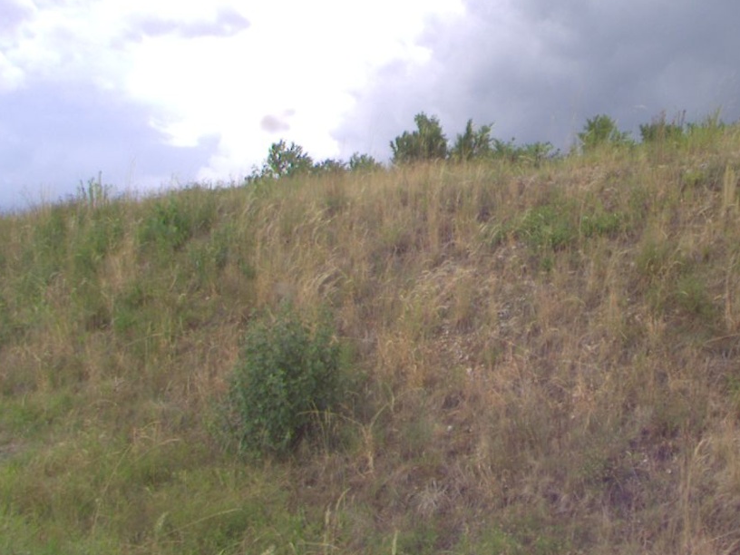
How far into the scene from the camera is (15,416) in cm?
971

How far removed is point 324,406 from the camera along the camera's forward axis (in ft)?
25.1

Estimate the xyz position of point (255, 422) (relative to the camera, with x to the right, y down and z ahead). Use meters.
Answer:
(-0.92, 1.16, 7.55)

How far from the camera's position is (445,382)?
750 cm

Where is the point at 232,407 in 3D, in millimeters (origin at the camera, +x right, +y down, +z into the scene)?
(-1285, 1201, 8780)

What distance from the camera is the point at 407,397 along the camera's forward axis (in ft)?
25.1

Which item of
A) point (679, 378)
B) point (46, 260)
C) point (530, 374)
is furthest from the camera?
point (46, 260)

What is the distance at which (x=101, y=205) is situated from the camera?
1601 centimetres

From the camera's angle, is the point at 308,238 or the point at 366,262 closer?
the point at 366,262

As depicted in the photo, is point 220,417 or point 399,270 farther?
point 399,270

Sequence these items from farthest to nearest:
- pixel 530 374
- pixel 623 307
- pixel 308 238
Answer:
pixel 308 238 > pixel 623 307 > pixel 530 374

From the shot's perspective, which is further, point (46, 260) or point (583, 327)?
point (46, 260)

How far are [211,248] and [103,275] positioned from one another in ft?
6.81

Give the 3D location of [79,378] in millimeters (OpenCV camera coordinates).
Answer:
(-3246, 1109, 10632)

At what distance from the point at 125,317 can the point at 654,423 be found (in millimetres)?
7224

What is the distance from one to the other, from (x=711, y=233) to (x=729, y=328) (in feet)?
4.83

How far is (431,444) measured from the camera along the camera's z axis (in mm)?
7012

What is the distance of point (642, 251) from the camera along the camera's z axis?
26.0ft

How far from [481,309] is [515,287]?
0.39 m

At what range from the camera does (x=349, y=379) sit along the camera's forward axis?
26.7 ft

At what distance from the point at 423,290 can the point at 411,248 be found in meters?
1.45

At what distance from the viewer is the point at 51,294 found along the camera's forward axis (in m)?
13.5

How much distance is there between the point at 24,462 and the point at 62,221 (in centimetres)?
818
